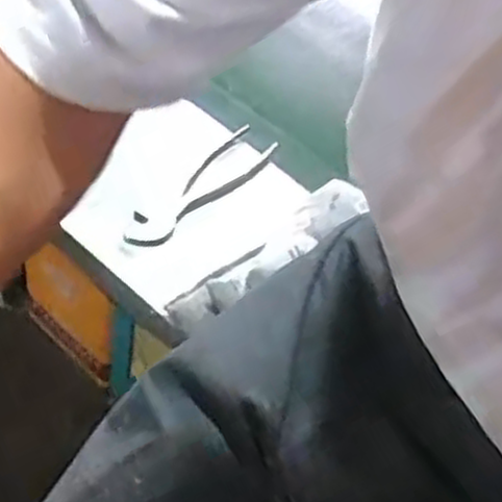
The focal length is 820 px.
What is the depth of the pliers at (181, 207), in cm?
84.5
